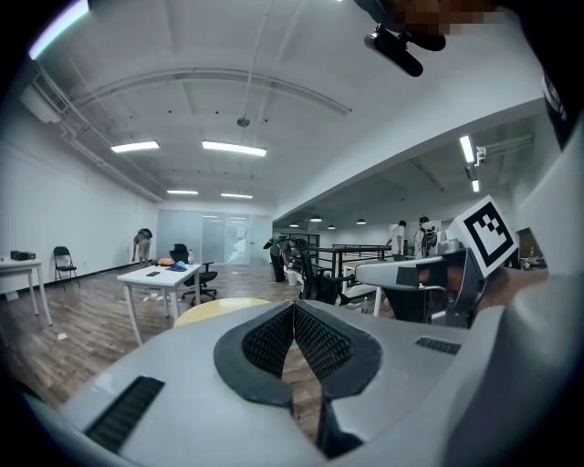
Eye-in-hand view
The white desk at (169,278) has a depth from the camera of 0.97 m.
The z-distance from the camera to the spot at pixel (379,290) is 1.73 m.
The spot at pixel (197,281) lies at a distance from the white desk at (169,278) of about 0.73 m.
From where the picture was taken, the spot at pixel (384,140) is about 1.42 m away.
Of the spot at pixel (229,264) and the spot at pixel (209,169), the one in front from the camera's view is the spot at pixel (209,169).
Of the spot at pixel (166,224) and the spot at pixel (197,281), the one with the larger depth is the spot at pixel (166,224).
